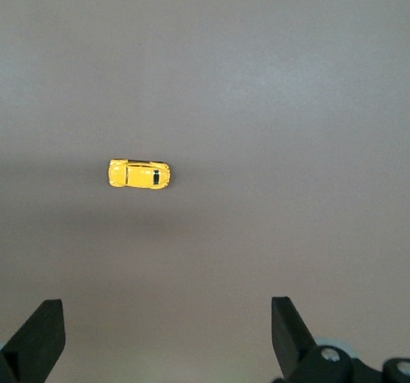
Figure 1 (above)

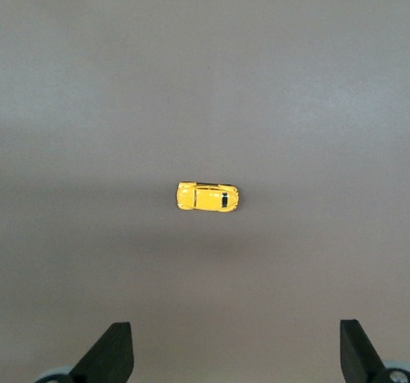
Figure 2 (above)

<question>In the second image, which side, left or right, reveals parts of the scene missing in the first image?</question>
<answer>left</answer>
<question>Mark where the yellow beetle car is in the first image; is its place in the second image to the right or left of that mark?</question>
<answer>right</answer>
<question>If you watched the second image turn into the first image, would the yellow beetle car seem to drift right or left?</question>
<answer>left</answer>
